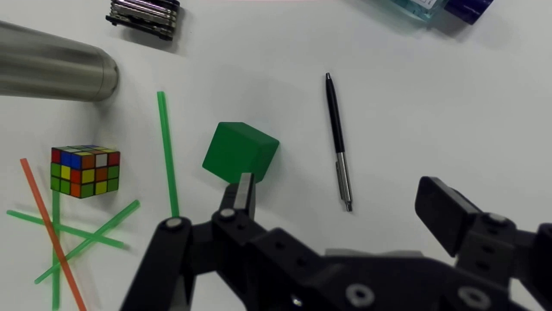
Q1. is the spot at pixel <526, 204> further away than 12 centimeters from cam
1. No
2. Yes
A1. 2

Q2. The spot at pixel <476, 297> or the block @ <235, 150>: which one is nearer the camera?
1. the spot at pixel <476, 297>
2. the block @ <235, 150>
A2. 1

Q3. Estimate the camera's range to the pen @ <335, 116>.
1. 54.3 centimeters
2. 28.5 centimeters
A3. 2

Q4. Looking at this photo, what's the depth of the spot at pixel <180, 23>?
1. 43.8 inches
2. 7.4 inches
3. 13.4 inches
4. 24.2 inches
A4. 3

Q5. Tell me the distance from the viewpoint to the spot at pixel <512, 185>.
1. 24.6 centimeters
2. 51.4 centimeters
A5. 1

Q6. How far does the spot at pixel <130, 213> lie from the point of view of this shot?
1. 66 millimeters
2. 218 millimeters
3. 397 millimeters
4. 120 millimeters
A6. 3

